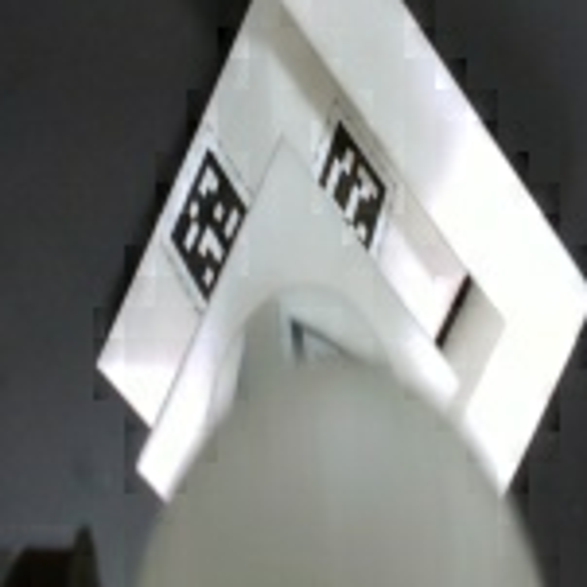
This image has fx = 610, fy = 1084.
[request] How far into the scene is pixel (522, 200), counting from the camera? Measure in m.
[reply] 0.177
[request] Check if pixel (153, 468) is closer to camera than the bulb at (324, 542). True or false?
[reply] False.
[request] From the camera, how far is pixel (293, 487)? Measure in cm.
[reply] 7.4
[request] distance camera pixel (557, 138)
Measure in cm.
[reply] 20.8
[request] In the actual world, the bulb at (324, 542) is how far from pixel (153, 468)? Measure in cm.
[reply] 8.5
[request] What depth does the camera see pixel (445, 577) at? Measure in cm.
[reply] 7.0
